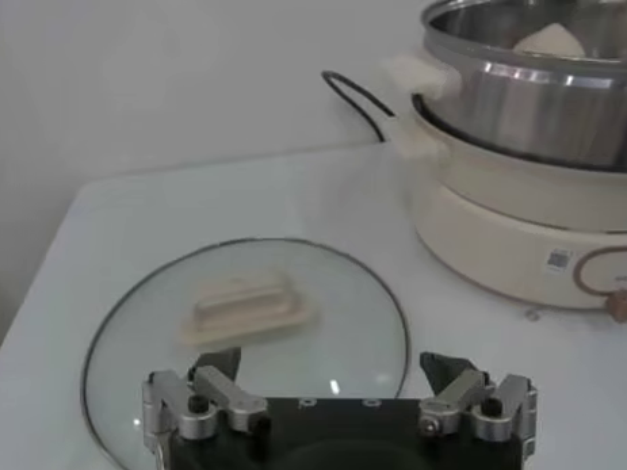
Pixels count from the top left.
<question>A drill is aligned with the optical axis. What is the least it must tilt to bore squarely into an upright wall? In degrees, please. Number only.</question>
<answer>38</answer>
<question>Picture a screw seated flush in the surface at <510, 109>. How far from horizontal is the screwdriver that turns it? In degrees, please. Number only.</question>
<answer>2</answer>
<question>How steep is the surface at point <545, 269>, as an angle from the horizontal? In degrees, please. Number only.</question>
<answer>88</answer>
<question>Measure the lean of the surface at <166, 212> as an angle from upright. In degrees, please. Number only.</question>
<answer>90</answer>
